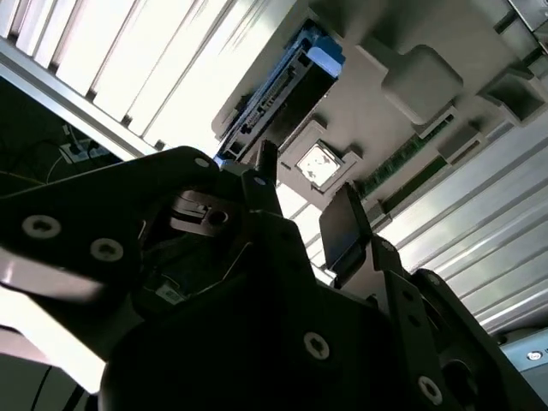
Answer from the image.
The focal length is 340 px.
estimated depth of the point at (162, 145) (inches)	13.8
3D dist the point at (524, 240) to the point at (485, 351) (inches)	14.1
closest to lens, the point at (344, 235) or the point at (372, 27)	point at (344, 235)
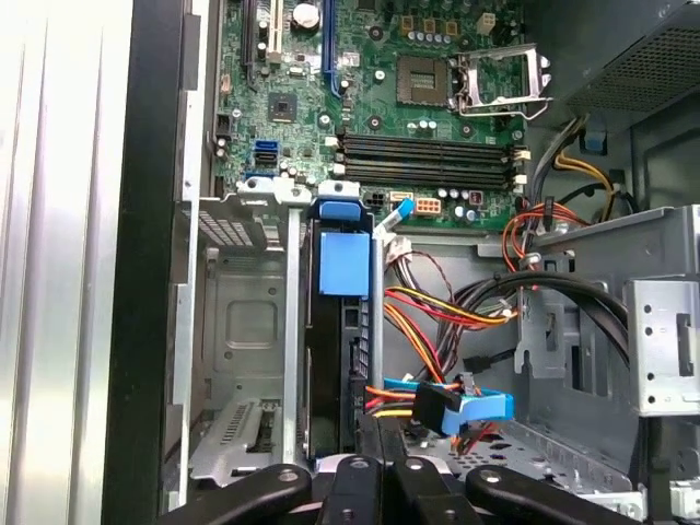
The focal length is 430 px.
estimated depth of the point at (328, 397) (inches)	7.1
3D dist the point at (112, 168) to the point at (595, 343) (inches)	15.4
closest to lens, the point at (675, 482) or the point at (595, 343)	point at (675, 482)
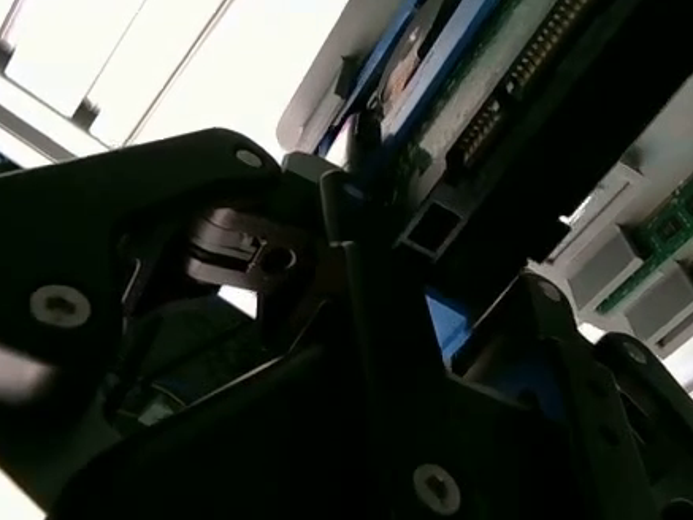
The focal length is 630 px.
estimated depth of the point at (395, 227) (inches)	4.5
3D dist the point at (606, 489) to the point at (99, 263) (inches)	2.7
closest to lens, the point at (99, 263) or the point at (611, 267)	point at (99, 263)
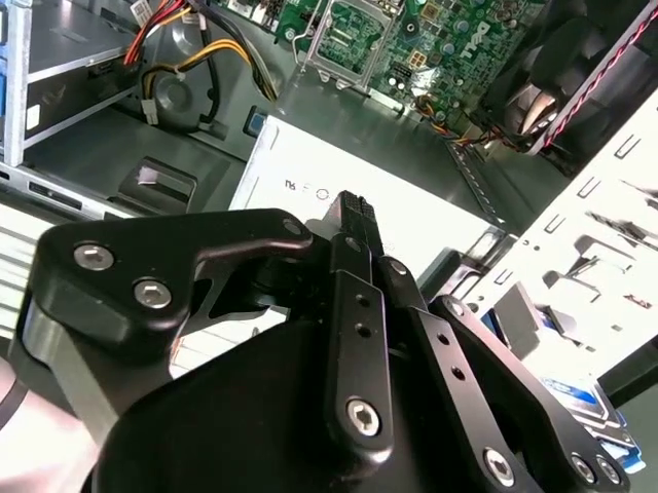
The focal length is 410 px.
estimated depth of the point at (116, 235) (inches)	3.1
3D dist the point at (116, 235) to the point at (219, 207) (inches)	8.2
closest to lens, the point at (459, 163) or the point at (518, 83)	point at (518, 83)
